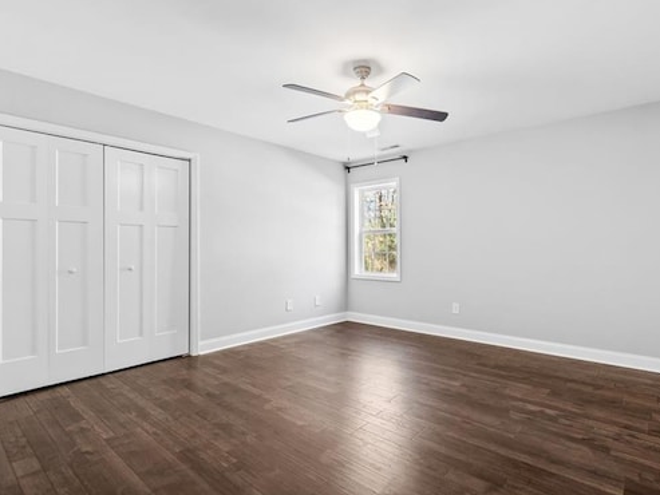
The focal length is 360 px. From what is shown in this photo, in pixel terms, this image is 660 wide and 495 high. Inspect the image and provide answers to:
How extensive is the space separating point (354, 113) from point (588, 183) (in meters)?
2.65

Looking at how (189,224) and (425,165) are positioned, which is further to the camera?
(425,165)

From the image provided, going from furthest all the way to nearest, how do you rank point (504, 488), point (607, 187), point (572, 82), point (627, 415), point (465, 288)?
point (465, 288) → point (607, 187) → point (572, 82) → point (627, 415) → point (504, 488)

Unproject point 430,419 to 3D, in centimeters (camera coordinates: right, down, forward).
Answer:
(68, 115, 234)

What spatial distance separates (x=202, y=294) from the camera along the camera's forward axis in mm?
4135

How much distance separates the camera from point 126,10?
87.5 inches

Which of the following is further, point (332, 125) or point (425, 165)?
point (425, 165)

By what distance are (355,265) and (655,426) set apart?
13.5 ft

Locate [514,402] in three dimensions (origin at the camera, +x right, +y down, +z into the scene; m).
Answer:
(1.38, 1.15, 2.56)

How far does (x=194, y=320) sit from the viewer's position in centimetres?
403

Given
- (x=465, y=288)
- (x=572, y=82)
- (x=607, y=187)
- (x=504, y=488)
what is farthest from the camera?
(x=465, y=288)

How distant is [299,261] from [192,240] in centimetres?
155

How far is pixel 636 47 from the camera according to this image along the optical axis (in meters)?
2.32

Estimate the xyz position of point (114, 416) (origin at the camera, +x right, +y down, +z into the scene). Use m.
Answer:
(-1.46, 1.16, 2.58)

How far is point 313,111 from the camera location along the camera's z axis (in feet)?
12.1

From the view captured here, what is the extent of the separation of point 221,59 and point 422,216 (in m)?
3.15

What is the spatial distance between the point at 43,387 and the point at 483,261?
14.7 feet

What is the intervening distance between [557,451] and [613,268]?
2.33 metres

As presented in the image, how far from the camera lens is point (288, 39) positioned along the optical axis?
243 centimetres

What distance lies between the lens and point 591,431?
2.09 m

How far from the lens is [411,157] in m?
5.05

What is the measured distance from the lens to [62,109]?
3262mm

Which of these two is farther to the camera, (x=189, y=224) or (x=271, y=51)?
(x=189, y=224)
